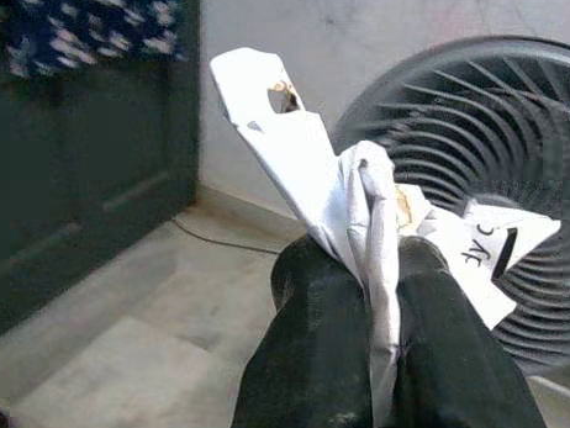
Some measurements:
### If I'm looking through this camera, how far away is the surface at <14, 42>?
Around 84.6 centimetres

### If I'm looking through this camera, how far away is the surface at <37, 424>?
Around 90.5 centimetres

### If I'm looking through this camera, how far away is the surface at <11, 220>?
Around 98.5 centimetres

